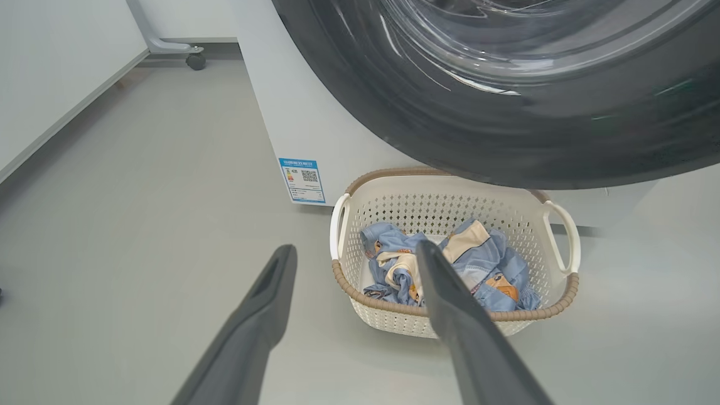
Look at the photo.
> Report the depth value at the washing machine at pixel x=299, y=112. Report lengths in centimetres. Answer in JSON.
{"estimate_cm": 45.0}
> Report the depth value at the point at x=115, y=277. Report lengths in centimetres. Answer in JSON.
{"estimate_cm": 52.3}
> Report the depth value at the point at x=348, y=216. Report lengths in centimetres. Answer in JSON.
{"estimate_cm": 44.4}
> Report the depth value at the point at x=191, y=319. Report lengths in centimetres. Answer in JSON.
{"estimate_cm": 47.1}
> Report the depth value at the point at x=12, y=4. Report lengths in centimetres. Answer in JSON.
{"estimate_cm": 61.0}
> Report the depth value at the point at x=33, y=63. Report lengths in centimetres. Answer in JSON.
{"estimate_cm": 66.8}
